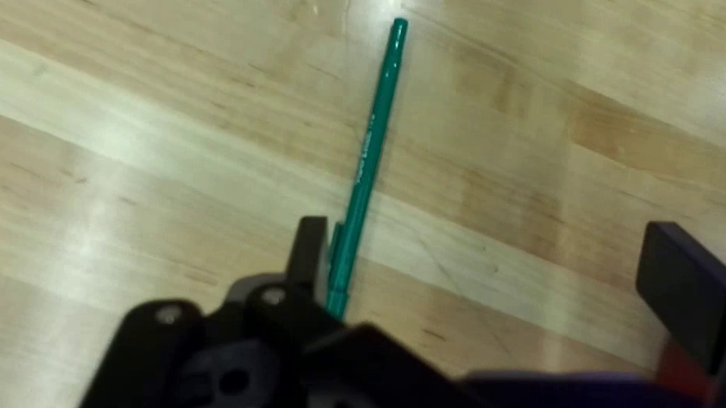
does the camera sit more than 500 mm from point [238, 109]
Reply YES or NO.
NO.
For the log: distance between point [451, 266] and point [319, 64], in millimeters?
100 mm.
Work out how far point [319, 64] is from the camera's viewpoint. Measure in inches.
9.3 in.
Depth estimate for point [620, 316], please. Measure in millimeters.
243 mm.
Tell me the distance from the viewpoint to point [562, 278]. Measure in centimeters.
24.1 cm.
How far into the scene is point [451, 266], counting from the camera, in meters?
0.235 m.
